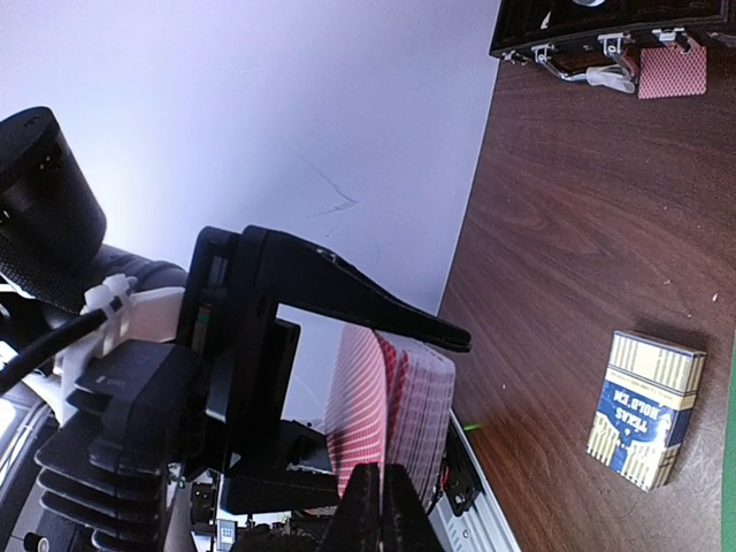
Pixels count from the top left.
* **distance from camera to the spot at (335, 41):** 45.1 centimeters
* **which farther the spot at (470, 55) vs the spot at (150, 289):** the spot at (470, 55)
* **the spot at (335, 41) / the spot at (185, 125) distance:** 23.2 centimeters
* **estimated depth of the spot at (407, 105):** 49.7 centimeters
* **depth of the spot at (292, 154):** 51.0 centimeters
